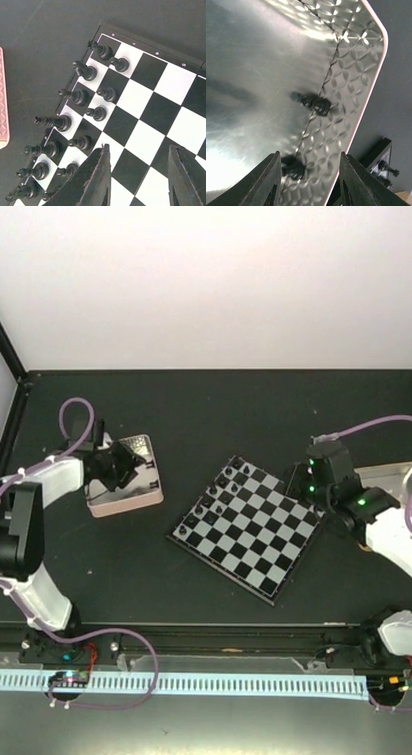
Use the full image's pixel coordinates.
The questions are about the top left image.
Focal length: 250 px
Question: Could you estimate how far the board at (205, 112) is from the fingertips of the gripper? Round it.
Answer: 5 inches

